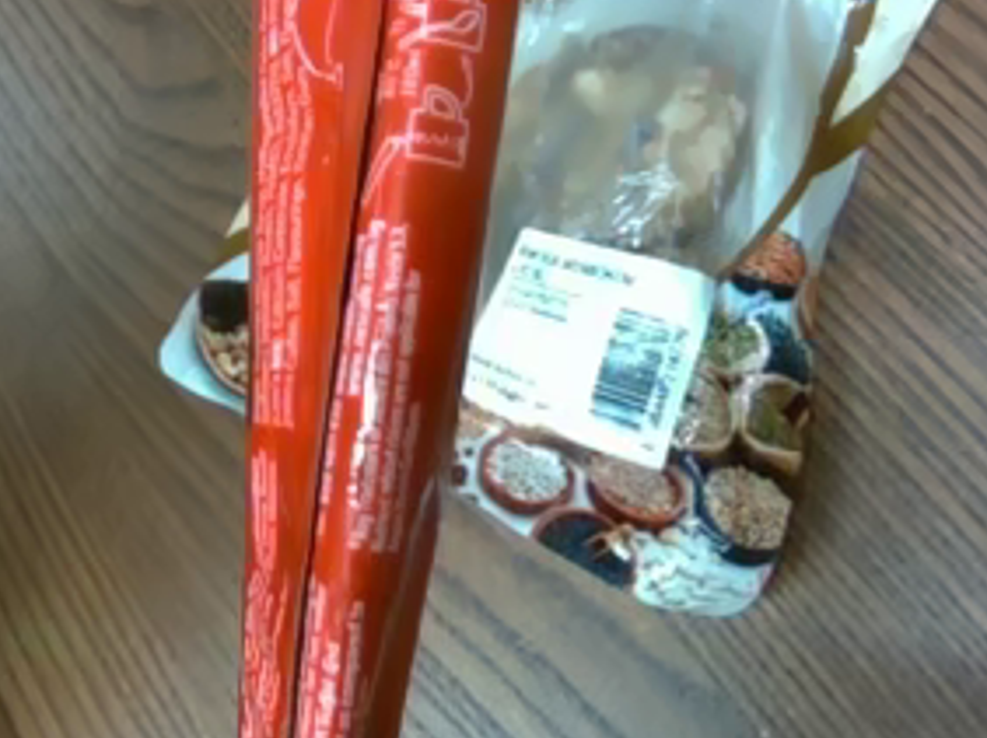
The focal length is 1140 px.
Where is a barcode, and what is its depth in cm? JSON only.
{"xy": [642, 341], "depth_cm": 22.6}
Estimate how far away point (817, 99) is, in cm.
23.0
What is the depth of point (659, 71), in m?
0.236
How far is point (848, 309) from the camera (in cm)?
23.2
